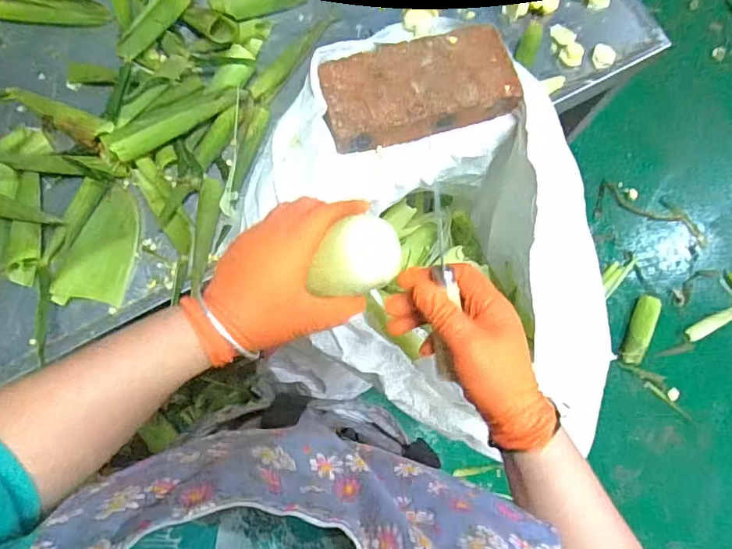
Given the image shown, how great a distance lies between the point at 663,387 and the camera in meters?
1.382

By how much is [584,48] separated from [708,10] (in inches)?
52.73

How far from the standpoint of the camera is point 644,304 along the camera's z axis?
1.421 metres

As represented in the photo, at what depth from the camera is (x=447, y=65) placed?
60.2cm

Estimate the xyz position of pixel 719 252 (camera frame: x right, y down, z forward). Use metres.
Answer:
(1.032, -0.065, 1.482)

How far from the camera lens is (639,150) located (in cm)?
149.5

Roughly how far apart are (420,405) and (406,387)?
0.026m

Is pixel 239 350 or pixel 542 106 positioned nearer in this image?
pixel 239 350

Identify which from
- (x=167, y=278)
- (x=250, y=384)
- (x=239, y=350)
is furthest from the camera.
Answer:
(x=250, y=384)

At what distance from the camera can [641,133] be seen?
4.949ft

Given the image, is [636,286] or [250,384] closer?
[250,384]

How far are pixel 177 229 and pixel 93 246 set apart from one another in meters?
0.255

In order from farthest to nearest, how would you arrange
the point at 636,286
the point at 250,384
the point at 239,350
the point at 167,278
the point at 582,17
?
the point at 636,286 > the point at 250,384 > the point at 582,17 > the point at 167,278 > the point at 239,350

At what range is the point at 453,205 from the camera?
944 mm

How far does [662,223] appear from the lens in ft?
4.865

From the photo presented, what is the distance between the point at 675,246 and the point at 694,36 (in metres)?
0.700

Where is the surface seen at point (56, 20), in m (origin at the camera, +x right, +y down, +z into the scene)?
(-0.430, -0.353, 0.706)

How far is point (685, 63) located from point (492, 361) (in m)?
1.658

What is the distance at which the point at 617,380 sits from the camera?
140.8 cm

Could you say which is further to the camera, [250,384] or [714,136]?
[714,136]

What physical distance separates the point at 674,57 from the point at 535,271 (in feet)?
4.429

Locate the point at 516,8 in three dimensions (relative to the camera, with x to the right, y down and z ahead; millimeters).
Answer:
(200, -354, 674)

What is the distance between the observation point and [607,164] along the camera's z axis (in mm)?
1462
